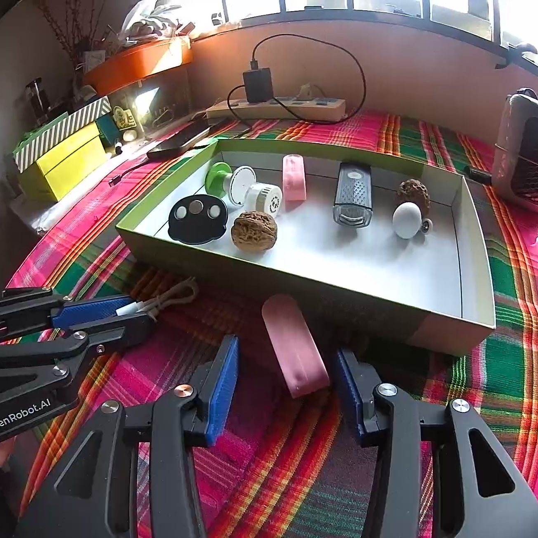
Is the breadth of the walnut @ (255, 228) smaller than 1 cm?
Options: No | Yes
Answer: No
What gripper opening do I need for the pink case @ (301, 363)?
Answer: 1.7 cm
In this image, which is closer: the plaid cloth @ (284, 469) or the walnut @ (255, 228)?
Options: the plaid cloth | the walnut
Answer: the plaid cloth
